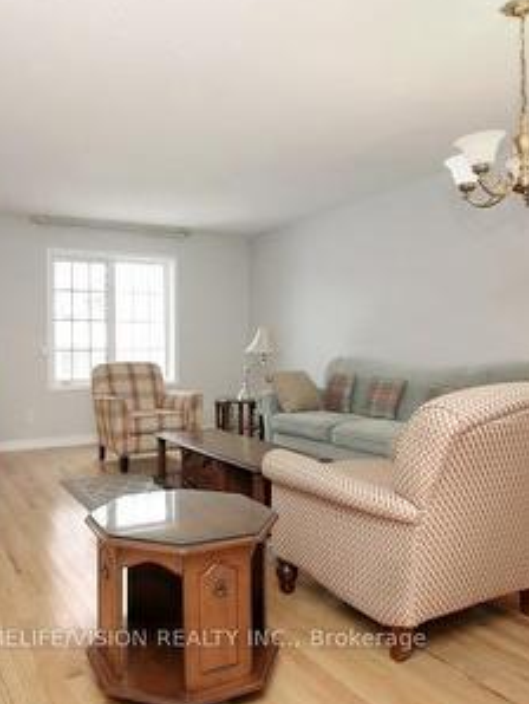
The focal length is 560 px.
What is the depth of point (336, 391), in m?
5.00
